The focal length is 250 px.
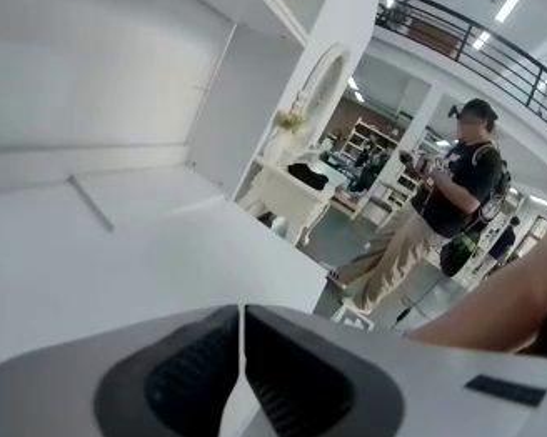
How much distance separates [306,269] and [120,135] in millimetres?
607

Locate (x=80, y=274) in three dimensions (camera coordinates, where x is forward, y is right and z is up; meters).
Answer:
(0.336, -0.306, -0.099)

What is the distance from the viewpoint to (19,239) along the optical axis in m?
0.299

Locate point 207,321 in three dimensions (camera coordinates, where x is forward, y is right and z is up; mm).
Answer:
(96, -25, -42)

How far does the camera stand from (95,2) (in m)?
0.289

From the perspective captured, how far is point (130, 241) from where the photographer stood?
0.449 m

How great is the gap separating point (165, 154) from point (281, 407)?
2.481ft

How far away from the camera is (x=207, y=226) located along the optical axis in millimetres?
625

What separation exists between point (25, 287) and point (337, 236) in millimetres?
3074

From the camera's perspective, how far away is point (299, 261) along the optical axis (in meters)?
0.712

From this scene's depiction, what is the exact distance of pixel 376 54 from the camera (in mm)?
3318

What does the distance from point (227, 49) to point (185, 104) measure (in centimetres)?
21.3

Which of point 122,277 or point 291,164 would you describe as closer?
point 122,277

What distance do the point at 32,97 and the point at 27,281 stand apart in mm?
332

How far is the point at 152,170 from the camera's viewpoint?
0.666 m

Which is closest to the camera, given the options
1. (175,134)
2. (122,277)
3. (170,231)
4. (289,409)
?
(289,409)

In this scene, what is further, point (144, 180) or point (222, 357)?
point (144, 180)

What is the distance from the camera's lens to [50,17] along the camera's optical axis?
0.794ft

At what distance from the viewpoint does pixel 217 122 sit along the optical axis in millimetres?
728

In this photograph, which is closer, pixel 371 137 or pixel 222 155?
pixel 222 155

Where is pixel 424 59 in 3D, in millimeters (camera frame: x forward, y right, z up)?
(3067, 2311, 2258)

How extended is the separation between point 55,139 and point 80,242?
240 mm

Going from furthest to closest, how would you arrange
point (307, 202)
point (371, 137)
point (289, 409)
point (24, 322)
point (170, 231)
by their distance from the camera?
point (371, 137), point (307, 202), point (170, 231), point (24, 322), point (289, 409)
